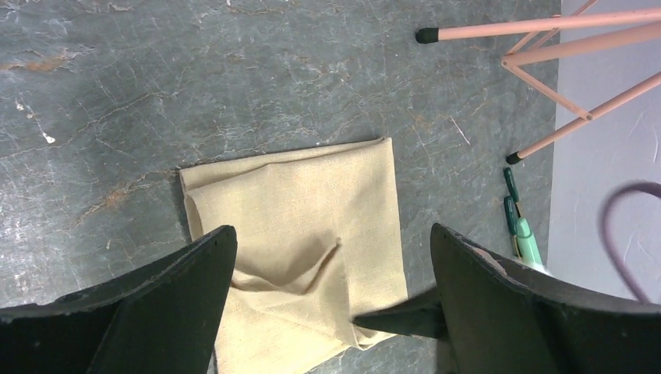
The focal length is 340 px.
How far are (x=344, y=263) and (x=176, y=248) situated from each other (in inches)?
7.22

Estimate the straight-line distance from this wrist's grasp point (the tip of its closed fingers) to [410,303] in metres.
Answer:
0.17

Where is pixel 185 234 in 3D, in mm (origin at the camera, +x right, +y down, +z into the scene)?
(-130, 40, 291)

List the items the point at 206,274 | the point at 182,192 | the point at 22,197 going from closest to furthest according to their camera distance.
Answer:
1. the point at 206,274
2. the point at 22,197
3. the point at 182,192

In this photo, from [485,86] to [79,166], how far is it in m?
0.56

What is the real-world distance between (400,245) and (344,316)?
117 millimetres

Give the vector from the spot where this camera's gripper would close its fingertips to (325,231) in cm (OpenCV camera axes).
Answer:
(-1.0, 2.9, 22.6)

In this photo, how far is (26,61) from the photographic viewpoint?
0.22m

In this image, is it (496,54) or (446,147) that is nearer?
(446,147)

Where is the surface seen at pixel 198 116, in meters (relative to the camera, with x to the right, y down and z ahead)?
(-0.118, -0.062, 0.289)

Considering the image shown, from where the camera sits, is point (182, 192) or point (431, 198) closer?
point (182, 192)

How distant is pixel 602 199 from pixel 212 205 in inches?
31.39

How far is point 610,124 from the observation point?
69.1cm

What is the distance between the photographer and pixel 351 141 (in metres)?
0.39

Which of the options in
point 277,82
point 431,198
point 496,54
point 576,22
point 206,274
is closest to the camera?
point 206,274

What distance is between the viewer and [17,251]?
0.742 ft

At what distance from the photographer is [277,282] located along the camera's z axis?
1.139 ft

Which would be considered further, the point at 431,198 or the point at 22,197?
the point at 431,198

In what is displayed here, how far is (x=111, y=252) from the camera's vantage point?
25.9cm

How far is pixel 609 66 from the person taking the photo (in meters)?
0.68

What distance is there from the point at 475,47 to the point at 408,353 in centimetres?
48.1

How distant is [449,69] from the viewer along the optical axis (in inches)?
19.53

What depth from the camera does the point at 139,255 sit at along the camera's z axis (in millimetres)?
270

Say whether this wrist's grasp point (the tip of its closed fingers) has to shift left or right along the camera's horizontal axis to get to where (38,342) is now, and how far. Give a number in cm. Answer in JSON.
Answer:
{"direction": "left", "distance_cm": 4.3}

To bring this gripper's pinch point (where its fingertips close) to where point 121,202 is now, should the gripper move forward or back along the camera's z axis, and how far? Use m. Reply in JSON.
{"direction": "forward", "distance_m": 0.110}

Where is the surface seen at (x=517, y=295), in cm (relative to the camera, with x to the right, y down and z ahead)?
(4.2, 2.5, 7.7)

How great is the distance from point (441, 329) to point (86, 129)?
12.66 inches
